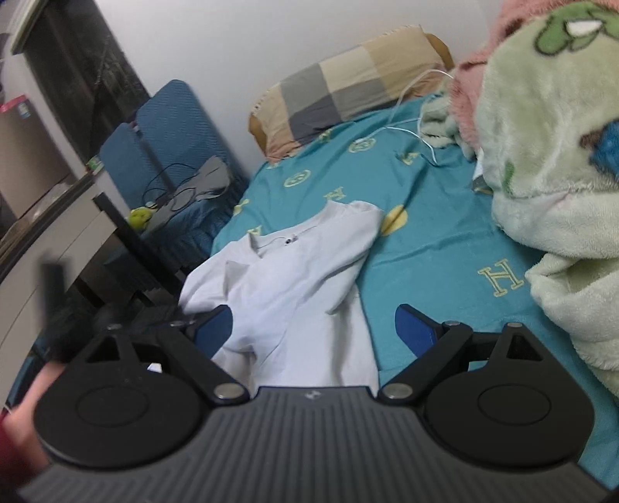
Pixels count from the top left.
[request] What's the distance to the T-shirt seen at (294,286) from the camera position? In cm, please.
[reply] about 35.5 centimetres
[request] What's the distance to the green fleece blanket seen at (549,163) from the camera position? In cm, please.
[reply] about 16.7 centimetres
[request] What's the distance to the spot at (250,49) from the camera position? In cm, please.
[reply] about 99.0 centimetres
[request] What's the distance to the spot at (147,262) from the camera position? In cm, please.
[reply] about 83.6 centimetres
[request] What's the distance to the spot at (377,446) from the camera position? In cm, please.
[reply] about 4.1 centimetres
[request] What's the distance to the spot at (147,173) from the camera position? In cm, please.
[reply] about 124.5 centimetres
